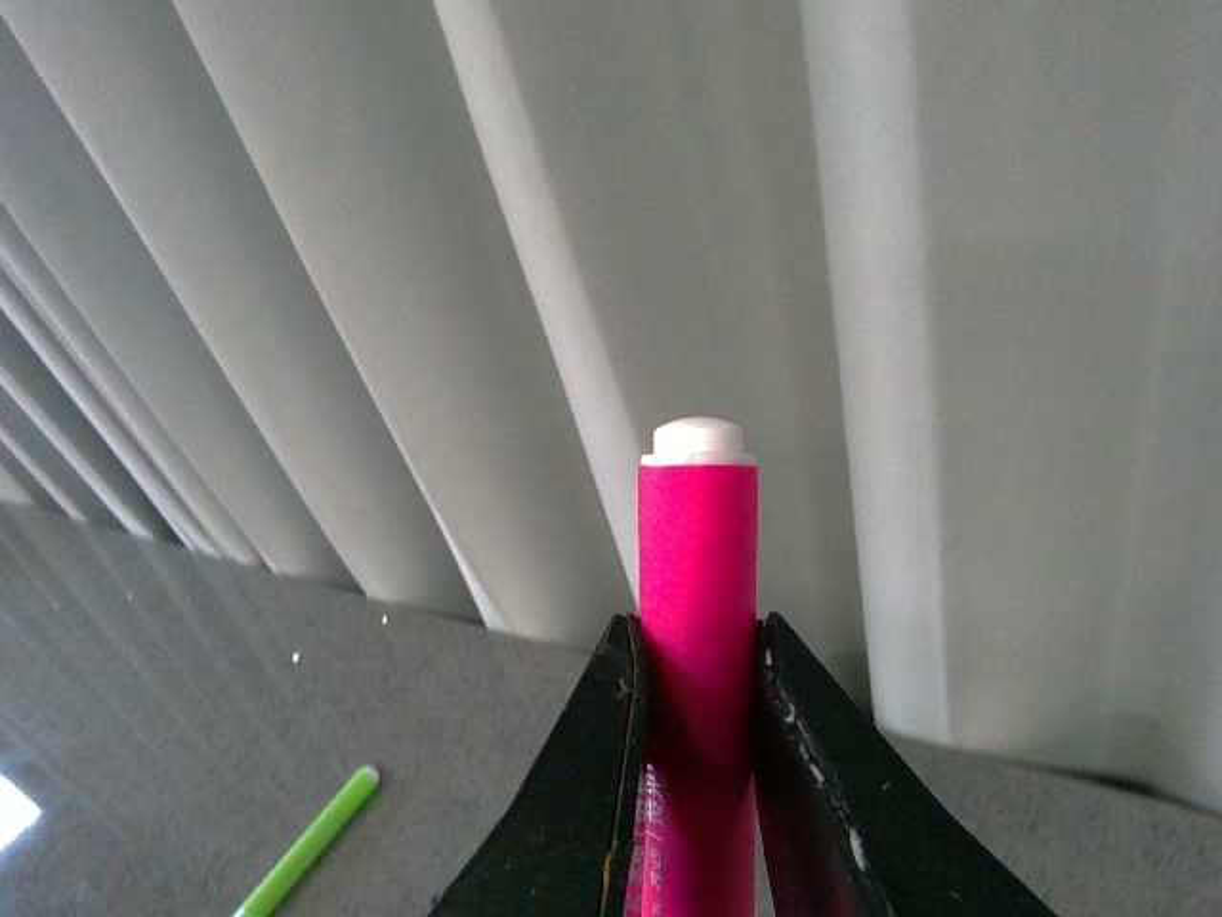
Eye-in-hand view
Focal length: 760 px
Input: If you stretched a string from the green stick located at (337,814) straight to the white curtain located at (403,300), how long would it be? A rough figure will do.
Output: 31 centimeters.
